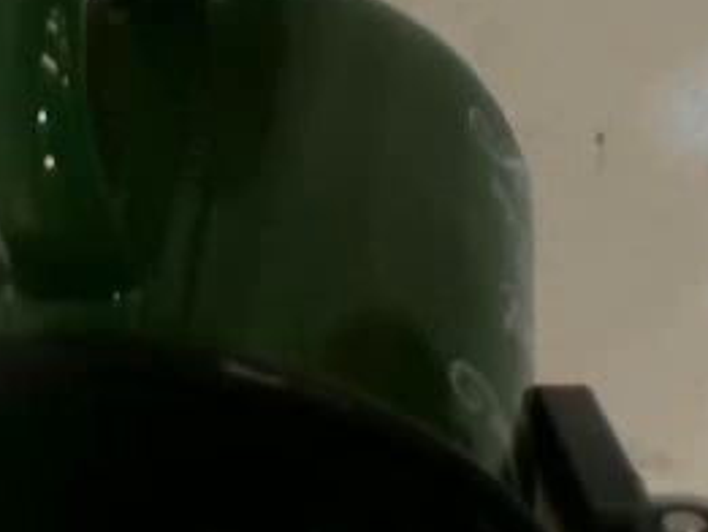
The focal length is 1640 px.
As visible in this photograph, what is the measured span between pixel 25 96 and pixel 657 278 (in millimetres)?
221

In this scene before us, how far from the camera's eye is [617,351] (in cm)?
33.5

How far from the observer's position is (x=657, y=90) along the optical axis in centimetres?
31.9

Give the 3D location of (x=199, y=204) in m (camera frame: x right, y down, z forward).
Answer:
(-0.014, -0.006, 0.150)

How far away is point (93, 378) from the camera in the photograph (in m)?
0.13

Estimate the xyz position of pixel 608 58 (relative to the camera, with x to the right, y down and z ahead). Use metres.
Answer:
(0.049, -0.040, 0.319)

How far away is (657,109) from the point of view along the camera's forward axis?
0.32m

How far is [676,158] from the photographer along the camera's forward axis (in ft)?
1.06

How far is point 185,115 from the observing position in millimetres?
162

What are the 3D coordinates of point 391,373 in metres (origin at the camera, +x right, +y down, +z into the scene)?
(0.003, 0.009, 0.144)

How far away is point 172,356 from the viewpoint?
0.432 ft

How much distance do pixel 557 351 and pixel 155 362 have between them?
8.37 inches

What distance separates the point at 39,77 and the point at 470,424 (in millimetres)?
50

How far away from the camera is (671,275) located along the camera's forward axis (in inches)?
12.96

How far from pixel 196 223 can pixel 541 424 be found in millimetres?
46

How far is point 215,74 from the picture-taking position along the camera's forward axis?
16.9 centimetres

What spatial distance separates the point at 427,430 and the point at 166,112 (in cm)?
4.5
